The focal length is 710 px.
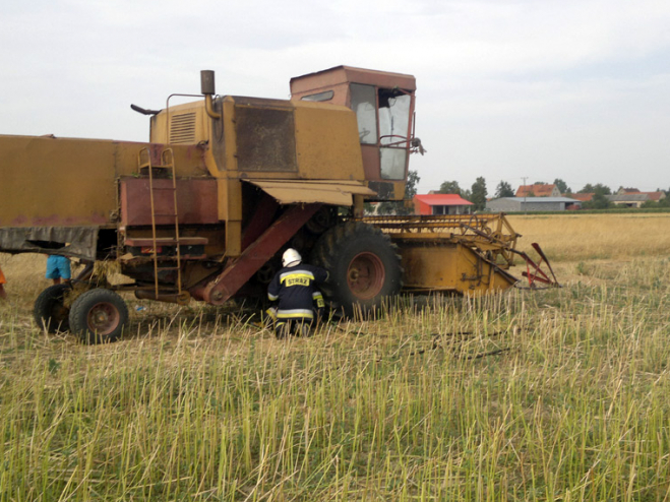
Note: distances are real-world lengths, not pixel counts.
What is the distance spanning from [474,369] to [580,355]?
1159 mm

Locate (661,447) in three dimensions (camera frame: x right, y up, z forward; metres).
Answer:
(1.72, -1.04, 3.79)

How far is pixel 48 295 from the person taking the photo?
24.9 ft

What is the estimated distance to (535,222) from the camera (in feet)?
101

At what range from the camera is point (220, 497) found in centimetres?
335

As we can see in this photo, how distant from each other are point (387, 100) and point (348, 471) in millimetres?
6480

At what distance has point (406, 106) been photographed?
30.6 feet

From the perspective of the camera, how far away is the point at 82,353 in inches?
238

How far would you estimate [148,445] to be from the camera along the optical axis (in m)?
3.82

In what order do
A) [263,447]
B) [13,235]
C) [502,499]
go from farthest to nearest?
[13,235], [263,447], [502,499]

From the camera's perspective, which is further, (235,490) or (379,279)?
(379,279)

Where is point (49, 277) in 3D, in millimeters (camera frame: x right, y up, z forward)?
(-3853, -363, 9512)

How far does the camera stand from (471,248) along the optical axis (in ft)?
28.9

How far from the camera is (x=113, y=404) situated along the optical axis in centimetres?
471

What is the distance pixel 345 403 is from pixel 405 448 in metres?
0.79

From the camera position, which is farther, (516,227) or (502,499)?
(516,227)

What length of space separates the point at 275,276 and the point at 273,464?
12.4ft

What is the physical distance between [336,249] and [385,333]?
1.32 m

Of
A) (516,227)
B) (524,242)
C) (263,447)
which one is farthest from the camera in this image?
(516,227)

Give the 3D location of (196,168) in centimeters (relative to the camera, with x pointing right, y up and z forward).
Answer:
(-149, 90, 764)

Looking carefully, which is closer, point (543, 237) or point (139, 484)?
point (139, 484)

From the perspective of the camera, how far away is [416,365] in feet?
19.0

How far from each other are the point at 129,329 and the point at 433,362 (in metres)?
3.68
